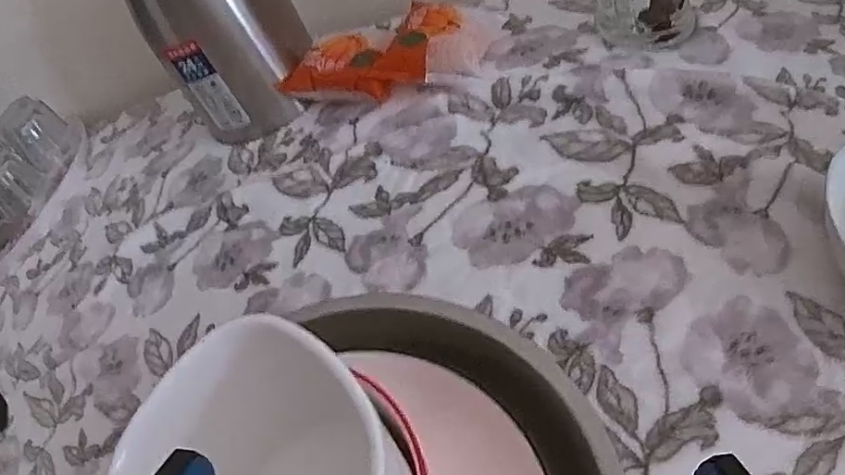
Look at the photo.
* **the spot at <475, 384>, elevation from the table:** 2.2 inches
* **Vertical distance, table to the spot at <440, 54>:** 1.2 inches
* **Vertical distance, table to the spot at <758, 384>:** 0.0 inches
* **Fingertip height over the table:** 5.6 inches
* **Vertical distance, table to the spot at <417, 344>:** 2.3 inches
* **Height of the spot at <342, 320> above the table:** 2.4 inches
